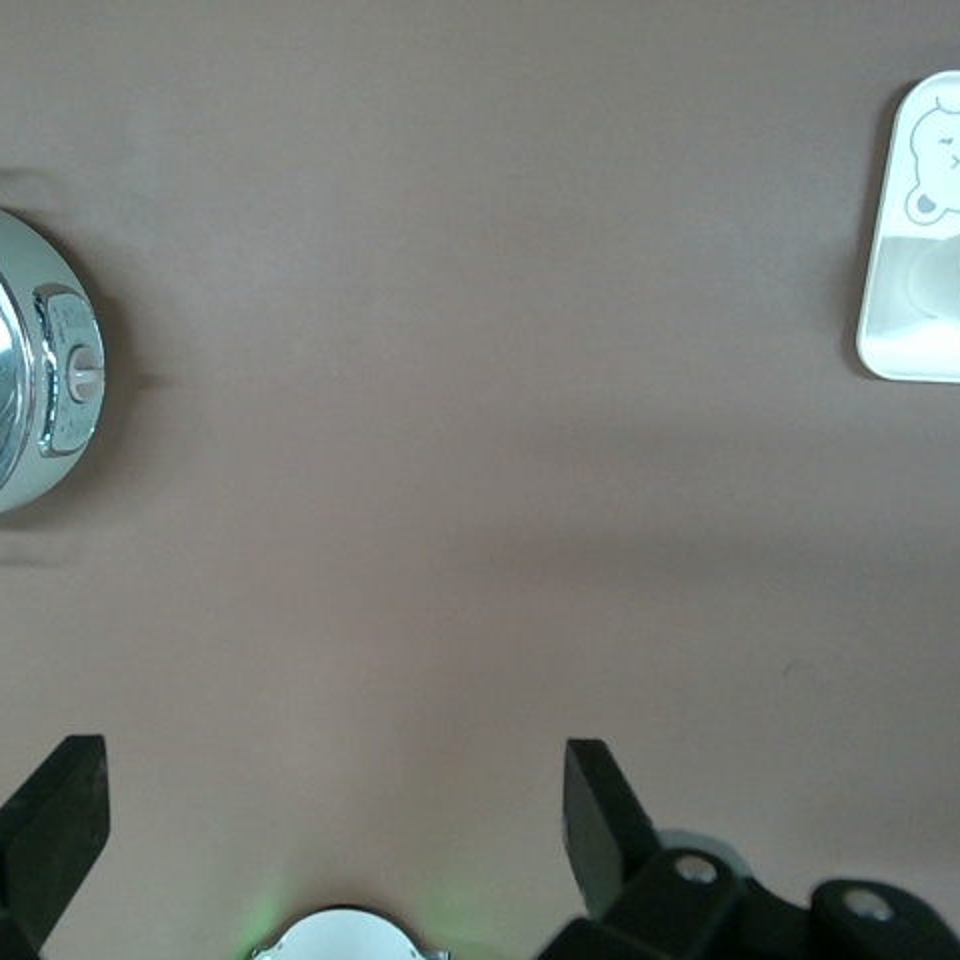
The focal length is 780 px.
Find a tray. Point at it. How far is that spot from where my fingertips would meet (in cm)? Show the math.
Where the fingertips would meet: pixel (335, 781), depth ≈ 16.4 cm
Tray: pixel (889, 301), depth ≈ 59.4 cm
Forward = object depth − fingertip depth = 59.4 − 16.4 = 43.0 cm
Right of the fingertips ≈ 40.1 cm
Down from the fingertips ≈ -20.7 cm
Distance = √(forward² + right² + down²) = √(43.0² + 40.1² + (-20.7)²) = 62.3 cm
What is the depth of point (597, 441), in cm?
63.0
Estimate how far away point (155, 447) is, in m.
0.646
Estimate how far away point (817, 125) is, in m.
0.575
